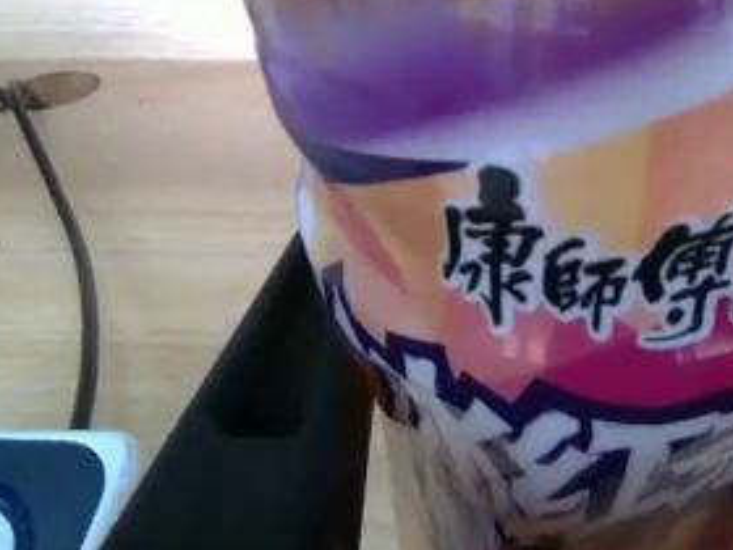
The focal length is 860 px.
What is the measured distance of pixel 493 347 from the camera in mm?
73

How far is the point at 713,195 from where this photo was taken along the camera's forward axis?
0.201ft

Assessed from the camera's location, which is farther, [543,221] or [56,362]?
[56,362]

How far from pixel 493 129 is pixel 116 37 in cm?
47.1

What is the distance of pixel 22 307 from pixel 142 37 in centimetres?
21.3

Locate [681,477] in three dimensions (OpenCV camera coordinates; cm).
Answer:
(3.0, 1.9, 8.0)

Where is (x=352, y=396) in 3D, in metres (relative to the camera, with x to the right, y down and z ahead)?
(-0.001, 0.013, 0.094)

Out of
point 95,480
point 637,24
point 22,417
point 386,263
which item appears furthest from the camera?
point 22,417

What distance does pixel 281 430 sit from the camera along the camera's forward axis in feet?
0.29

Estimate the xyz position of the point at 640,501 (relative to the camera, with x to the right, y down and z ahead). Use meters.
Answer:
(0.026, 0.022, 0.081)

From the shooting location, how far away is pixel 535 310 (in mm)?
69

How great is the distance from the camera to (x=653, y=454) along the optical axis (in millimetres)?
76

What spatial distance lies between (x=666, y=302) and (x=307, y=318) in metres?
0.04

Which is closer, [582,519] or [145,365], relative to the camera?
[582,519]

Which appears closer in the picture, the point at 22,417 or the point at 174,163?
the point at 22,417

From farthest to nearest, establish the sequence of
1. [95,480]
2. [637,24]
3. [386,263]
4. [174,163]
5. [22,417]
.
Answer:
[174,163] → [22,417] → [95,480] → [386,263] → [637,24]

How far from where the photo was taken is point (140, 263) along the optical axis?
1.136 feet

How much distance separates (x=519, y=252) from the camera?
66mm

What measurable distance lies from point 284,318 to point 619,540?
0.04 meters

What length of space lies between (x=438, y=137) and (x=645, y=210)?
0.054 ft

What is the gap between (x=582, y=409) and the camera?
0.07 metres

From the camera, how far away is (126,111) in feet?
1.51

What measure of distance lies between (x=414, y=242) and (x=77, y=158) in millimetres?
379
